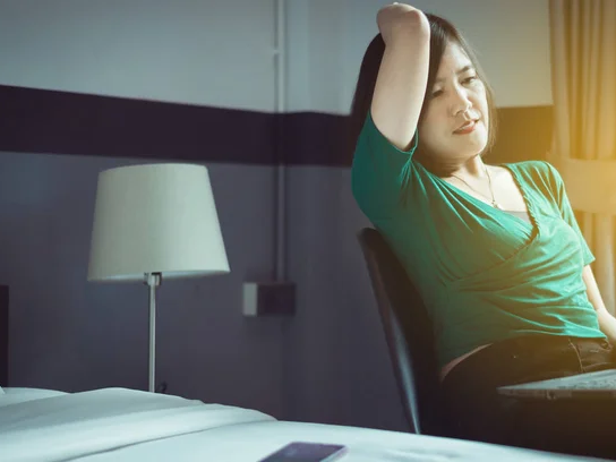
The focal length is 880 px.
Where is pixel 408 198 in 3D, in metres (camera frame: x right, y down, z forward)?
(0.26, -0.08, 2.26)

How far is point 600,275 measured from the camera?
2.25 meters

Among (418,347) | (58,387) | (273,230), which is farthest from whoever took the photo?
(273,230)

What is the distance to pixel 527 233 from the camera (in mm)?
2206

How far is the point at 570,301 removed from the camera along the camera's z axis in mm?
2179

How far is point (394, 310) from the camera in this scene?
211 centimetres

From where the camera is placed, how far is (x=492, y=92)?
2.38 meters

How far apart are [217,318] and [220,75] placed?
80cm

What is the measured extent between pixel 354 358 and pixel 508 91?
995mm

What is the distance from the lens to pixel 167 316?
2764mm

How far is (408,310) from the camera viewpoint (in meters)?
2.14

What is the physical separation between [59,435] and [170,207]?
3.33ft

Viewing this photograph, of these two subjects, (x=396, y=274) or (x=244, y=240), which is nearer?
(x=396, y=274)

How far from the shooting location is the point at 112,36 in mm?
2675

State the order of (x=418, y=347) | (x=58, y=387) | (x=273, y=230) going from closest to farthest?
1. (x=418, y=347)
2. (x=58, y=387)
3. (x=273, y=230)

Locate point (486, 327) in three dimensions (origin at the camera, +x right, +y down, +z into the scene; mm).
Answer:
(445, 242, 2189)

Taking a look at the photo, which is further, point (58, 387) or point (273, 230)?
point (273, 230)

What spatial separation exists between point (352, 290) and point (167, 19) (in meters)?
1.05

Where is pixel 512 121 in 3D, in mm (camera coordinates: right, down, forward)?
(548, -293, 2350)

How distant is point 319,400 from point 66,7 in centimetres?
147

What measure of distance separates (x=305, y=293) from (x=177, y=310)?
1.45ft

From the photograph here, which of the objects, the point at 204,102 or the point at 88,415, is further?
the point at 204,102

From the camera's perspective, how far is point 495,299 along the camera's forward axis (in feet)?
7.18
